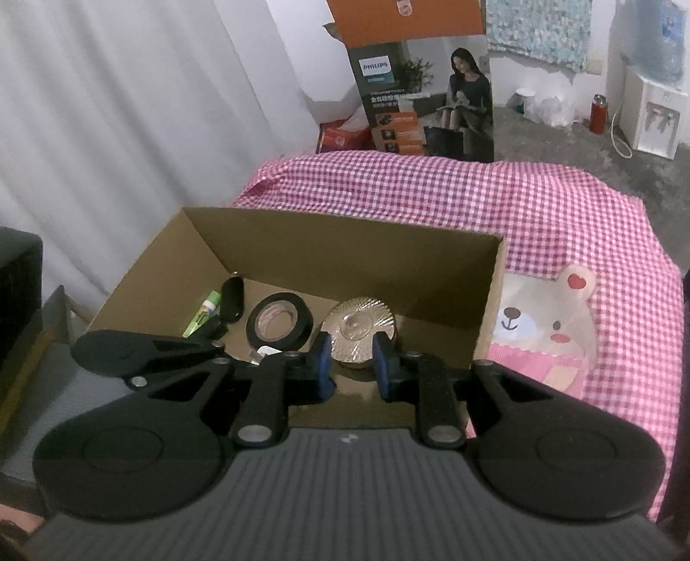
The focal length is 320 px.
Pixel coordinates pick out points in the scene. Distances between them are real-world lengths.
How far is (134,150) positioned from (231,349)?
3.490 ft

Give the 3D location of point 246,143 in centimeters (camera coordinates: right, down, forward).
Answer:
(-44.4, -51.2, 122.6)

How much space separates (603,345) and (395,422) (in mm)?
172

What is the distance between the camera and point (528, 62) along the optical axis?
1091 millimetres

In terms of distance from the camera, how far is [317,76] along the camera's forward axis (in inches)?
49.68

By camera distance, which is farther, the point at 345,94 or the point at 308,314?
the point at 345,94

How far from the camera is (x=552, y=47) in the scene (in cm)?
97.0

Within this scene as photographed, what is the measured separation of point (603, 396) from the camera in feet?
0.545

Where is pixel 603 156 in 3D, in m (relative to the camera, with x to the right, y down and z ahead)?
(1.040, -0.451, 0.967)

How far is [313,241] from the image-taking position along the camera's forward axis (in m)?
0.244

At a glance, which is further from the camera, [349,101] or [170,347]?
[349,101]

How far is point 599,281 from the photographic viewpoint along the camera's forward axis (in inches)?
8.61

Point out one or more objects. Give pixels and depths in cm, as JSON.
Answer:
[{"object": "open cardboard box", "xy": [345, 263], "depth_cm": 25.0}, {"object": "pink checked cloth", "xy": [495, 193], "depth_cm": 32.6}, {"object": "green tube", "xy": [202, 318], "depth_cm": 32.8}, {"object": "white curtain", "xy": [129, 108], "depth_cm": 84.0}, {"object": "black key fob", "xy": [233, 299], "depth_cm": 32.9}, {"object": "gold ribbed jar", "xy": [359, 332], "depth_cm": 22.9}]

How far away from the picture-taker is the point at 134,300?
10.26 inches

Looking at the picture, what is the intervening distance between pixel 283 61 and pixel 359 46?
43.2 centimetres

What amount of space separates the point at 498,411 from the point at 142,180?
1306 millimetres

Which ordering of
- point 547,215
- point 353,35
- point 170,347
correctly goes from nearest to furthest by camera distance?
point 170,347, point 547,215, point 353,35

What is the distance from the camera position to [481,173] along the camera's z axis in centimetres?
35.2
